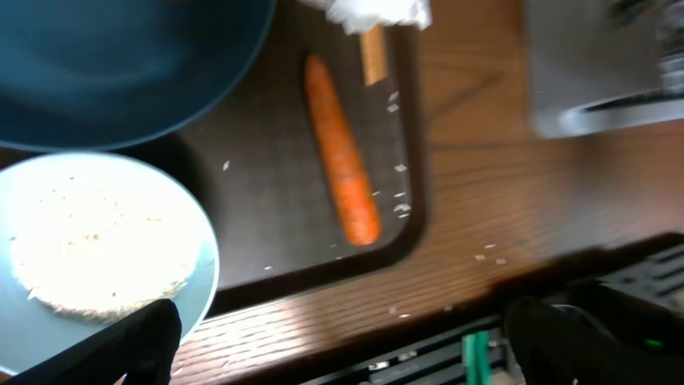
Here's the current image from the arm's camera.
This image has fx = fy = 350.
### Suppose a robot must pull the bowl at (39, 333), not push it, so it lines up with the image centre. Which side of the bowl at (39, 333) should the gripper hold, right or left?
right

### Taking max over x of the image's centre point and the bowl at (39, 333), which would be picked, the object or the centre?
the centre

